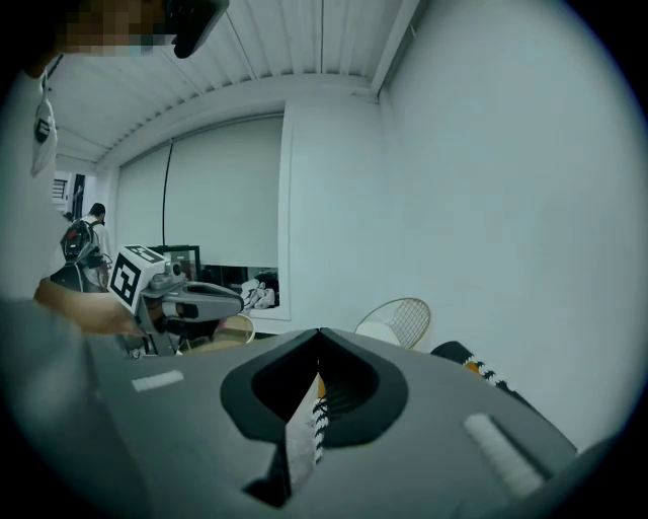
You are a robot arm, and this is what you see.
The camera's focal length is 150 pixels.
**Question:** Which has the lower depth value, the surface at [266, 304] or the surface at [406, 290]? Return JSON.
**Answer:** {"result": "surface at [406, 290]"}

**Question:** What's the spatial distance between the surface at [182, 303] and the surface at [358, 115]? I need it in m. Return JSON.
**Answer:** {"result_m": 2.13}

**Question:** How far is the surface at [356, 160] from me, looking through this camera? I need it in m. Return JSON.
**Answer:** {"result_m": 1.42}

